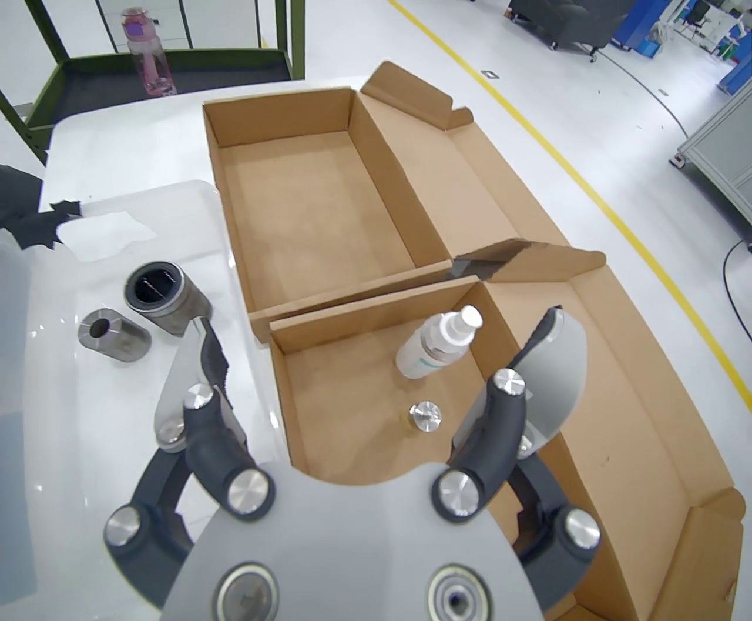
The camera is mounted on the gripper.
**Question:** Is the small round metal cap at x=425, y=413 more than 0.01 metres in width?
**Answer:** Yes

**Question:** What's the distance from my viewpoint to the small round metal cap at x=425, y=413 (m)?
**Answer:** 0.246

